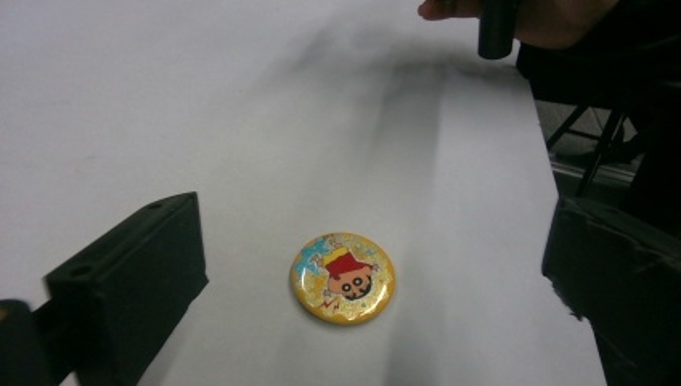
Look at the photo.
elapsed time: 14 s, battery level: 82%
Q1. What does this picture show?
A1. It shows a round yellow badge with a cartoon character lying on a white surface between two dark gripper jaws.

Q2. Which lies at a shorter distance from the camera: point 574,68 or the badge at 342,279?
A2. badge at 342,279

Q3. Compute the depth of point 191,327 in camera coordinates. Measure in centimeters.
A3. 13.3

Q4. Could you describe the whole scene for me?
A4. A shiny yellow badge with a cartoon face in red and yellow lies on a white tabletop, with a black gripper jaw on either side. At the top, part of a hand is visible beside a dark cylindrical object, and soft shadows fall across the table. Past the table's right edge, the background is dark, with some thin dark legs or bars above the floor.

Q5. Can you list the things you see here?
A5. A round badge, a white tabletop, two dark gripper jaws, and a hand with a black cylindrical object.

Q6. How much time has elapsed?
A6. 14 seconds

